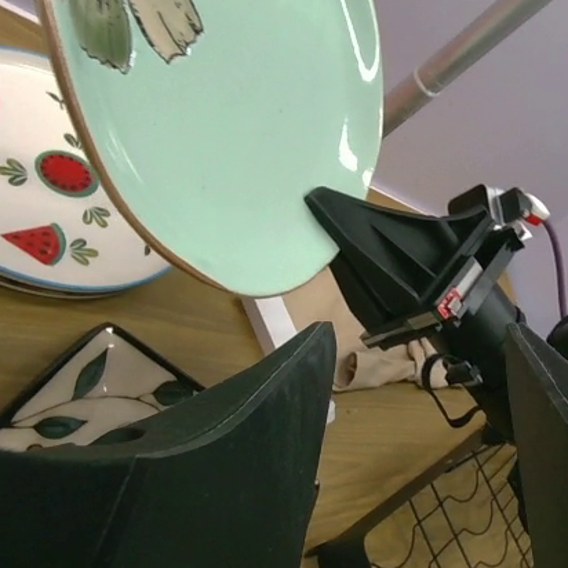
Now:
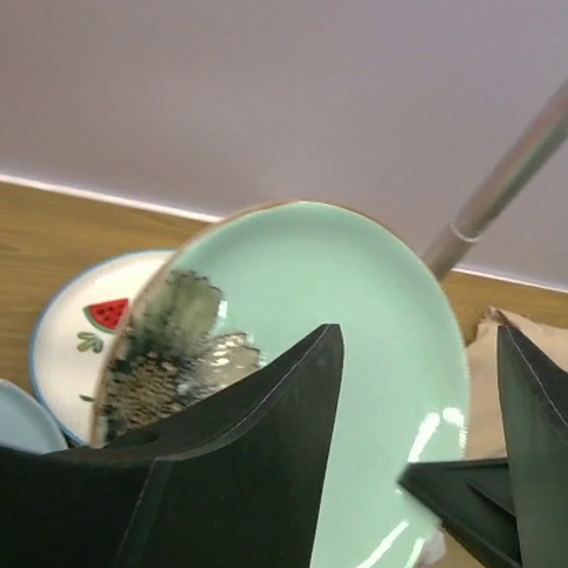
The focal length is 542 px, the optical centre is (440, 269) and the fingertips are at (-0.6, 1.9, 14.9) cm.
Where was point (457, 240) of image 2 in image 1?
[416, 90]
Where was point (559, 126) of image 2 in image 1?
out of view
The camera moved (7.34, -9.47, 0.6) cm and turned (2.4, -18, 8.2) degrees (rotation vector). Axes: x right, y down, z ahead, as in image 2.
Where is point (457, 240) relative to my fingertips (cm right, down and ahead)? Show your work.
Match in image 1: (416, 90)
Lens distortion: small
Corrected for the turn = (416, 90) rotated by (-2.4, 18, -8.2) degrees = (564, 103)
Disparity in y = 103 - 240 = -137 px
Pixels from centre = 103 - 269 = -166 px
Depth = (focal length · move down - pixels from centre · move ahead) / disparity = (542 · (-9.47) - (-166) · 0.6) / (-137) = (-5132.74 - (-99.6)) / (-137) = -5033.14 / (-137) = 36.7 cm
Right of the camera = (x - centre x) · depth / focal length = (457 - 440) · 36.7 / 542 = 1.2 cm
Down from the camera = (y - centre y) · depth / focal length = (240 - 269) · 36.7 / 542 = -2.0 cm
From the fingertips = (right, down, depth) - fingertips = (1.2, -2.0, 36.7) - (-0.6, 1.9, 14.9) = (1.8, -3.9, 21.8) cm
Between the fingers? no
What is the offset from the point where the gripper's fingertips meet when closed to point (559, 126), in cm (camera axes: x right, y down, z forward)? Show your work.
Match in image 1: out of view, so can't triangulate
Estimated depth ≈ 29.5 cm
Right of the camera = (x - centre x) · depth / focal length = (559 - 440) · 29.5 / 542 = 6.5 cm
Down from the camera = (y - centre y) · depth / focal length = (126 - 269) · 29.5 / 542 = -7.8 cm
From the fingertips = (right, down, depth) - fingertips = (6.5, -7.8, 29.5) - (-0.6, 1.9, 14.9) = (7.1, -9.7, 14.6) cm
Between the fingers? no
